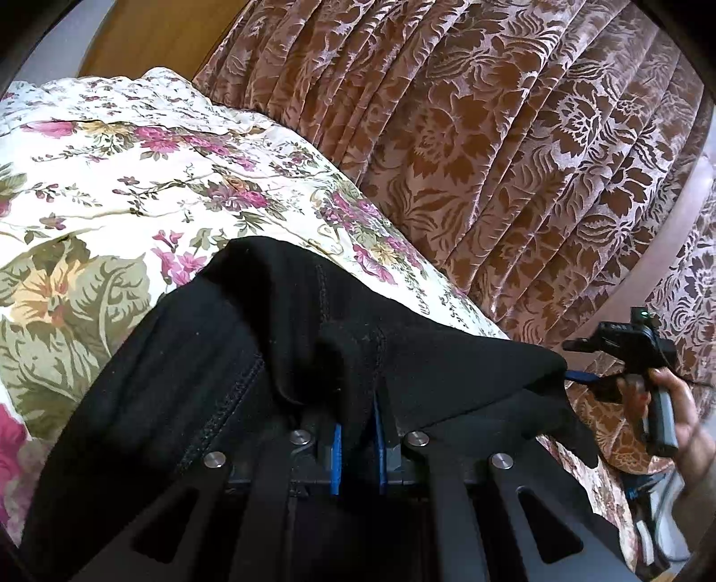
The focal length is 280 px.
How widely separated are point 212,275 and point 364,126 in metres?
0.429

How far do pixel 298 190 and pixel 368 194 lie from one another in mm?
226

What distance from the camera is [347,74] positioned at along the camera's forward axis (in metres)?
0.351

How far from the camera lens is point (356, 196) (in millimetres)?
457

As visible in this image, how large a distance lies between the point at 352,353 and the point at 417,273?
0.910 ft

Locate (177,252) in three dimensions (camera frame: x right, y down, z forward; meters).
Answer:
(-0.100, -0.034, 0.129)

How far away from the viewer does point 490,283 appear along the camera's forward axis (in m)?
0.514

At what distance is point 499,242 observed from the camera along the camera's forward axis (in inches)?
18.34

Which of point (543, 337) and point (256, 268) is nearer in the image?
point (256, 268)

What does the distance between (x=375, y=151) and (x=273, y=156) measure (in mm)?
200

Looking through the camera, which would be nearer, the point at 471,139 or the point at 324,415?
the point at 324,415

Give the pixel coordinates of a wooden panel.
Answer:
(148,35)

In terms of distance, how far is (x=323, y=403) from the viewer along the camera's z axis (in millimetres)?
103

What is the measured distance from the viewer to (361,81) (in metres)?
0.356

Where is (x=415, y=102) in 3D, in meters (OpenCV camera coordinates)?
(0.106, -0.367, 0.372)

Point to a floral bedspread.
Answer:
(112, 188)

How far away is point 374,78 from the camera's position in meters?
0.347

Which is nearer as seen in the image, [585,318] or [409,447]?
[409,447]

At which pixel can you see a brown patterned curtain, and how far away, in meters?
(492, 134), 0.338 meters

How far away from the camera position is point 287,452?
0.070 meters
